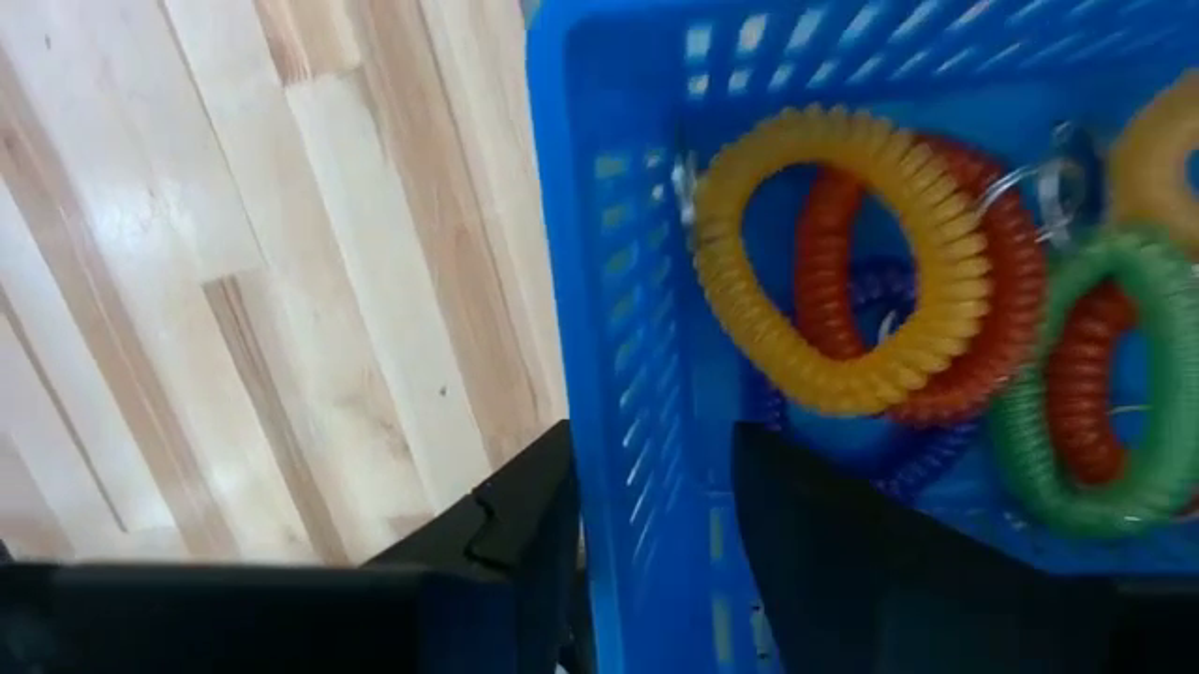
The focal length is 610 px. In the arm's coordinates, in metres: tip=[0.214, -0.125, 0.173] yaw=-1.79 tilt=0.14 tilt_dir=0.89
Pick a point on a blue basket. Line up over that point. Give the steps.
Blue basket: at (980, 57)
Where the gripper would land: (658, 443)
Error right in the picture: about 0.058 m
Error up in the picture: about 0.067 m
Picture right, in the arm's axes = (cos(yaw), sin(yaw)) = (cos(-1.79), sin(-1.79)) = (-0.217, -0.976)
Picture up, in the arm's axes = (-sin(yaw), cos(yaw)) = (0.976, -0.217)
Move = error right * picture right + error up * picture up = 0.058 * (-0.217, -0.976) + 0.067 * (0.976, -0.217) = (0.053, -0.071) m
Target = tip + move = (0.214, -0.125) + (0.053, -0.071) = (0.267, -0.196) m
Distance to move = sqrt(0.053^2 + (-0.071)^2) = 0.089 m
Lined up already (within 0.02 m)? 0.089 >= 0.02, so no
